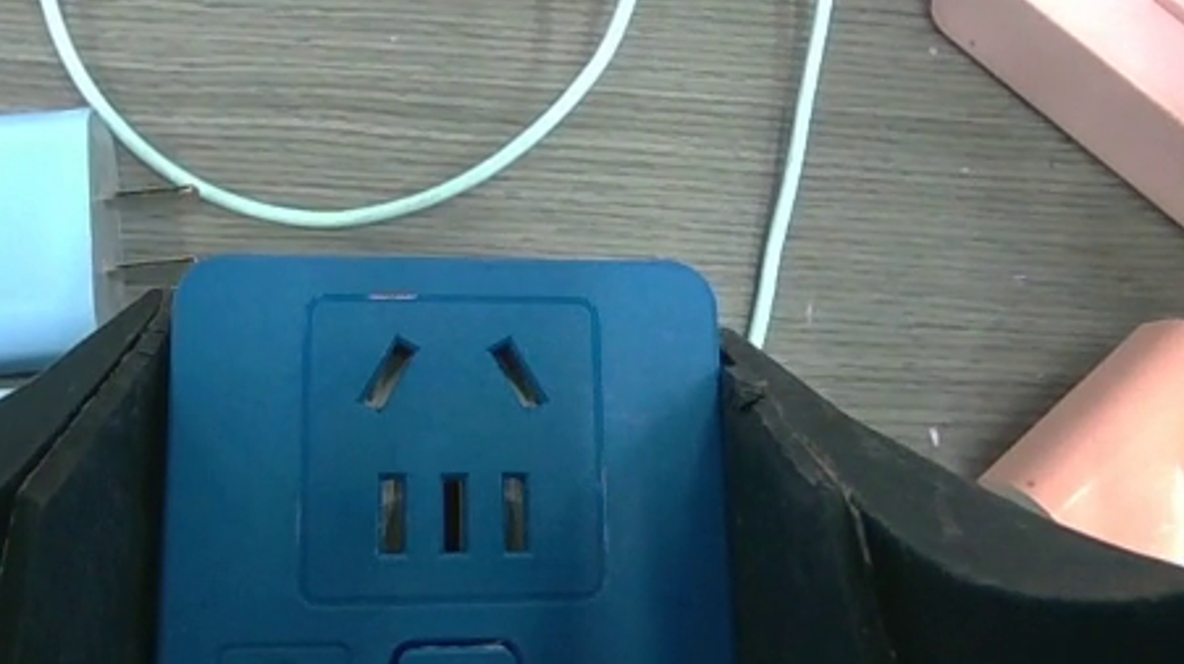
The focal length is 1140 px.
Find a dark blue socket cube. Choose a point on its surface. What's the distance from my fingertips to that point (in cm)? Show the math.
Where the fingertips would meet: pixel (458, 363), depth ≈ 14.9 cm
Dark blue socket cube: pixel (447, 586), depth ≈ 11.2 cm
Ahead = object depth − fingertip depth = 11.2 − 14.9 = -3.7 cm
Right of the fingertips ≈ 0.0 cm
Down from the fingertips ≈ 1.7 cm
Distance = √(ahead² + right² + down²) = √((-3.7)² + 0.0² + 1.7²) = 4.1 cm
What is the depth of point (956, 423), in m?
0.211
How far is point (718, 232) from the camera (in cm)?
21.7
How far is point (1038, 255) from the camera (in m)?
0.222
